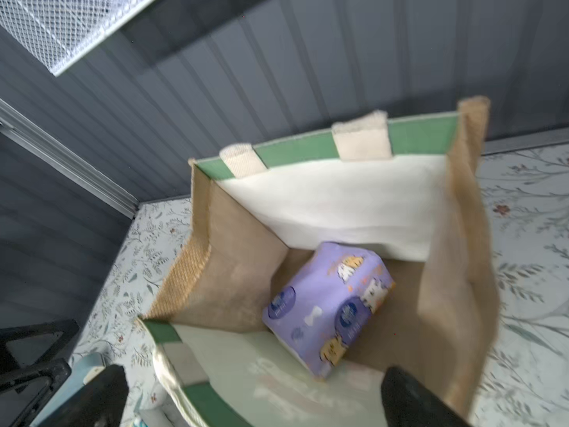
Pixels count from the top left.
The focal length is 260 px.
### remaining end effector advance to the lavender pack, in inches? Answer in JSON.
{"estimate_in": 6}

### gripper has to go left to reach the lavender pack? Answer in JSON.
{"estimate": false}

